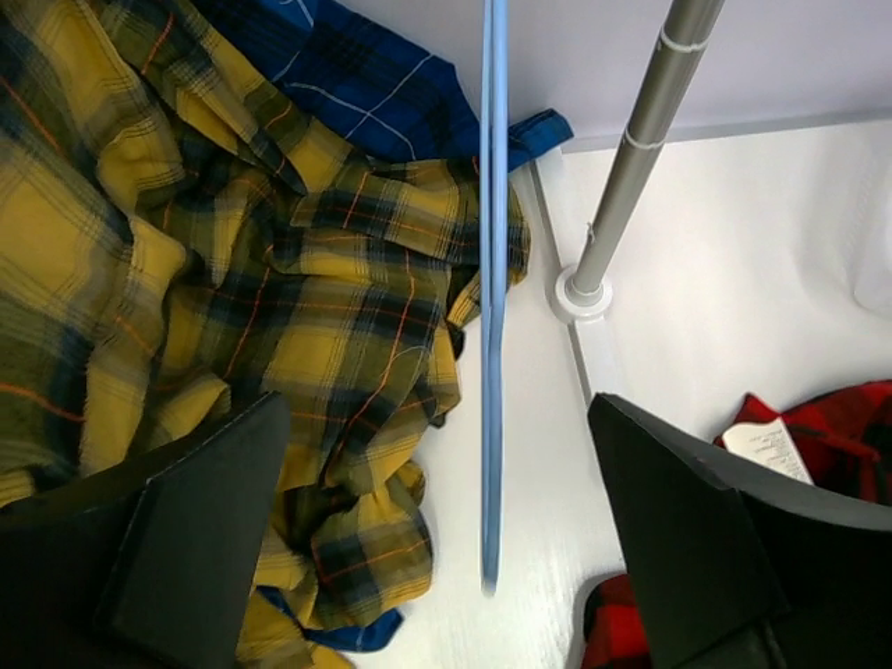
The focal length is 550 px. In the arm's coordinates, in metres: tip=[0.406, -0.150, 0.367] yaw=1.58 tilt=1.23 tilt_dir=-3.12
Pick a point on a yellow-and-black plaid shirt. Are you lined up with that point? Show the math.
Yellow-and-black plaid shirt: pixel (271, 264)
Where the gripper would land if lowered vertically: (451, 506)
Gap right in the image ≈ -0.158 m
Gap up in the image ≈ 0.194 m
Image right, in the arm's axes = (cos(yaw), sin(yaw)) = (cos(1.58), sin(1.58)) = (-0.009, 1.000)
Image up, in the arm's axes = (-sin(yaw), cos(yaw)) = (-1.000, -0.009)
Move = gap right × image right + gap up × image up = -0.158 × (-0.009, 1.000) + 0.194 × (-1.000, -0.009) = (-0.193, -0.160) m
New position = tip + move = (0.406, -0.150) + (-0.193, -0.160) = (0.213, -0.310) m
Distance to move = √((-0.193)² + (-0.160)²) = 0.251 m
Lined up (within 0.02 m)? 0.251 ≥ 0.02, so no
